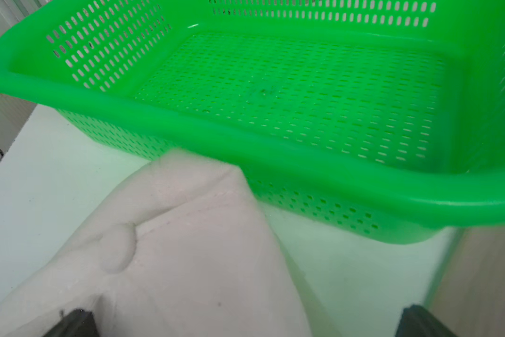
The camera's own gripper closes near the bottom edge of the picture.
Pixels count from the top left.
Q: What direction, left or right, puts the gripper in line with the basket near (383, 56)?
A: Right
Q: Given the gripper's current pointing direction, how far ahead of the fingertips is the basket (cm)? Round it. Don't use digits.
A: Twenty-three centimetres
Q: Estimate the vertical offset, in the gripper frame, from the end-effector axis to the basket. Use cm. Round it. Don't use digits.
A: Up by two centimetres
